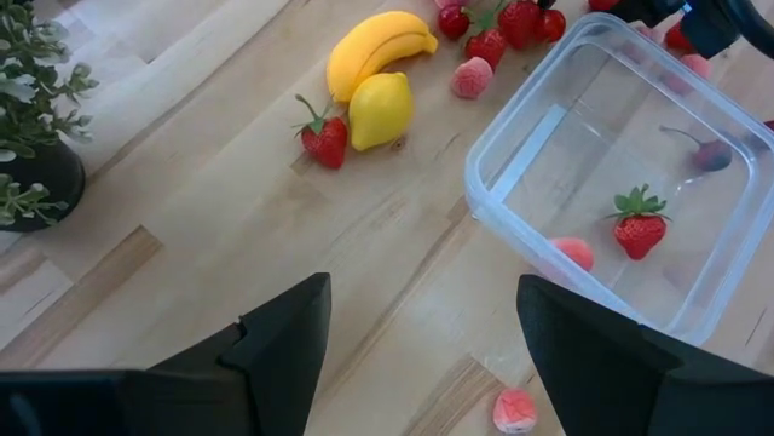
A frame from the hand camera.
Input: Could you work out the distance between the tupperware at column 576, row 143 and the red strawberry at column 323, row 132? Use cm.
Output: ~20 cm.
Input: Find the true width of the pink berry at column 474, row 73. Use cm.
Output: ~3 cm.
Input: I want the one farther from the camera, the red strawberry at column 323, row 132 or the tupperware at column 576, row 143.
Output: The tupperware.
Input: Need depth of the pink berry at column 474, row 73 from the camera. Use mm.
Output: ~293 mm.
